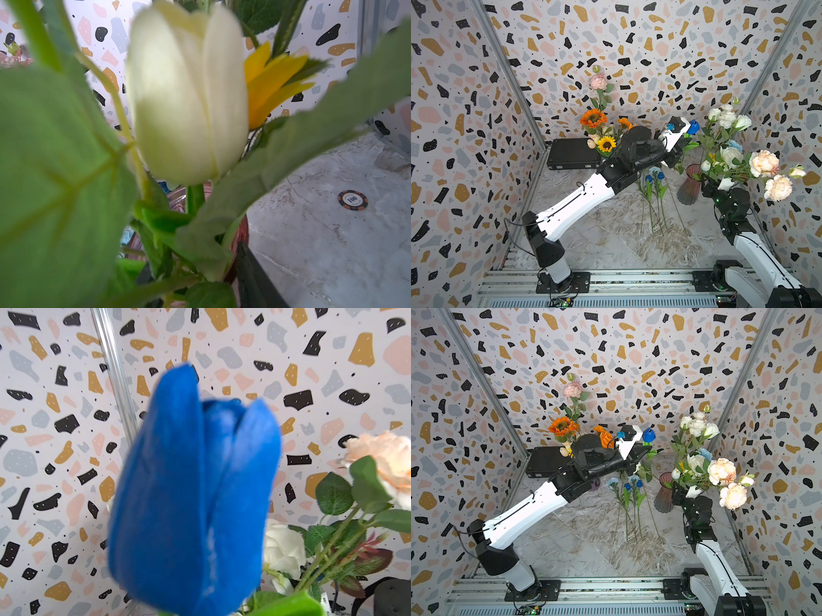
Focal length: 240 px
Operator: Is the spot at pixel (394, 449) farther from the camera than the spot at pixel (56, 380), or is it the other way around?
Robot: I'd go with the spot at pixel (56, 380).
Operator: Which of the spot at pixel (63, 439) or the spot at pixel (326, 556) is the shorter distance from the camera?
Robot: Going with the spot at pixel (326, 556).
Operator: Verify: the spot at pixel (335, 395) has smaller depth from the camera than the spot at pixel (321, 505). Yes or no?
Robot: No
